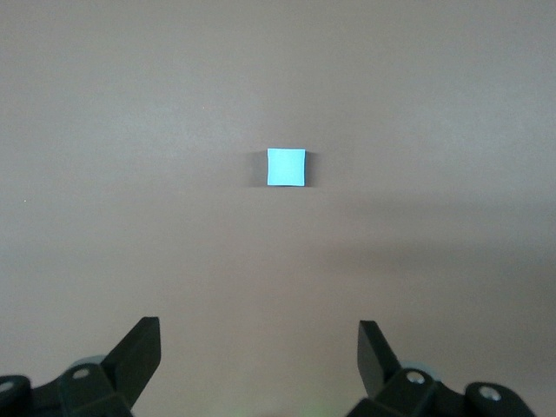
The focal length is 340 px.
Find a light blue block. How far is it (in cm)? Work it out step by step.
Pixel: (287, 162)
Edges: (285, 185), (286, 148)
Size in pixels = √((286 − 285)² + (185 − 148)²) = 37 px
Real size ≈ 5.9 cm
Depth = focal length × real size ÷ size in pixels = 340 × 5.9 ÷ 37 = 54.2 cm
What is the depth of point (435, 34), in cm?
56.9
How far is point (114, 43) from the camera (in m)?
0.59
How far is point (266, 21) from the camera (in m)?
0.57
